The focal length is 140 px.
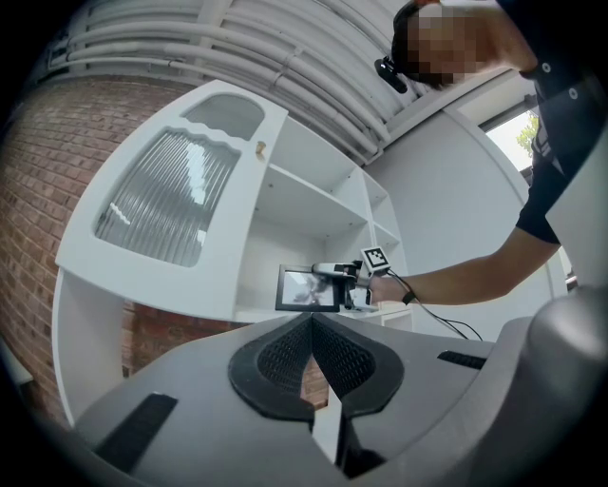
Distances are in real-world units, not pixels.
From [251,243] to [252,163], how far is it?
0.282m

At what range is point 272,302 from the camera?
455 mm

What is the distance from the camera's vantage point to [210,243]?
0.602ft

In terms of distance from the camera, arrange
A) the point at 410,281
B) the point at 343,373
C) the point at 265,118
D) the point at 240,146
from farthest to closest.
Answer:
the point at 265,118 → the point at 410,281 → the point at 240,146 → the point at 343,373

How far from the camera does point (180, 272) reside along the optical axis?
151 mm

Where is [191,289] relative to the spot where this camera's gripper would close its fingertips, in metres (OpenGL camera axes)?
(-0.159, -0.008, -0.044)

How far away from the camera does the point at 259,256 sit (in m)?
0.481

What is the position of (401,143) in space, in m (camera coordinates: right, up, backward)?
(0.942, 0.994, -1.105)

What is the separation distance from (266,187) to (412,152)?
4.612 ft

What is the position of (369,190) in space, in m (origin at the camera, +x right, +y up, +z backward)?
(0.356, 0.298, -0.756)

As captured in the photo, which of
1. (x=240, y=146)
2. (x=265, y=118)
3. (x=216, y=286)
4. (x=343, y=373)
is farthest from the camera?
(x=265, y=118)

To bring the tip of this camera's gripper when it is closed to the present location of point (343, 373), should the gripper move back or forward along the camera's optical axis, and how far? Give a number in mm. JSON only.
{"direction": "back", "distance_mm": 43}

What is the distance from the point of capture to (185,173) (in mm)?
191

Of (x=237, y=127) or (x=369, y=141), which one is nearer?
(x=237, y=127)

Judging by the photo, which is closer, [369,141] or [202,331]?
[202,331]

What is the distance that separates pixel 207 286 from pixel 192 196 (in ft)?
0.479

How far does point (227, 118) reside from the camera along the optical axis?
0.878 feet

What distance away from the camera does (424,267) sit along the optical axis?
2.631 ft

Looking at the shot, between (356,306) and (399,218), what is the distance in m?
1.023

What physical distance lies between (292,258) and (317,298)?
0.798 ft

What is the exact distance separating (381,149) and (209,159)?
1.423 m

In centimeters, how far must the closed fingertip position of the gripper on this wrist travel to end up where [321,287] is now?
24.9

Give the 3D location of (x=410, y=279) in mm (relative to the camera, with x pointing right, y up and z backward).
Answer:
(255, -89, -301)

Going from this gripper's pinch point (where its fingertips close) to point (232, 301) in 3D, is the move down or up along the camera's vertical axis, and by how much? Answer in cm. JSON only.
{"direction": "down", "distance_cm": 2.8}

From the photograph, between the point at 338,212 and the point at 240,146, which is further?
the point at 338,212

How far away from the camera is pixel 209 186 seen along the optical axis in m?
0.209

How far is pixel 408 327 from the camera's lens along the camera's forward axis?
1.626 ft
